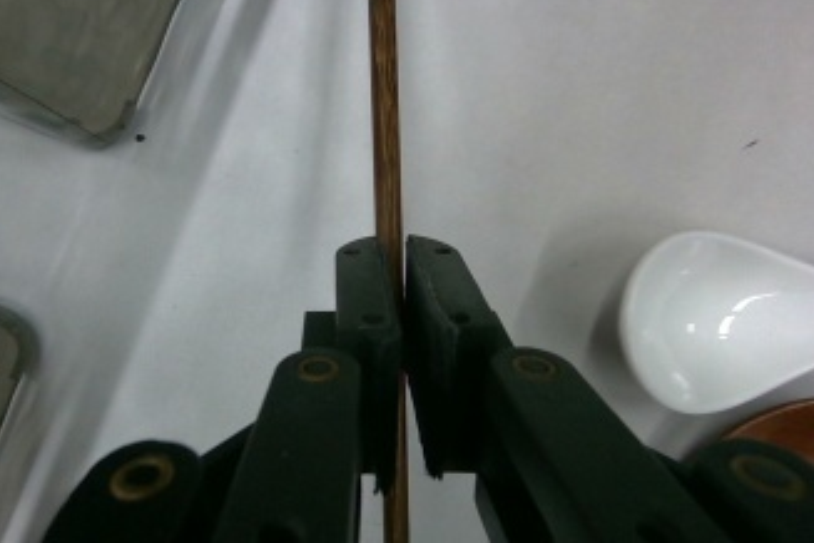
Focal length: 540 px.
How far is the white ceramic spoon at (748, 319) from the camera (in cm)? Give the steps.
Actual size ≈ 3.8 cm
Edges: (748, 242), (748, 399)
Size in the image = 399 - 242 = 157 px
Distance from the camera = focal length · actual size / size in the image = 540 · 3.8 / 157 = 13.1 cm
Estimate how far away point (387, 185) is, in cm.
13.9
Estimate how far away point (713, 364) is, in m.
0.127
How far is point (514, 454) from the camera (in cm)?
6.3
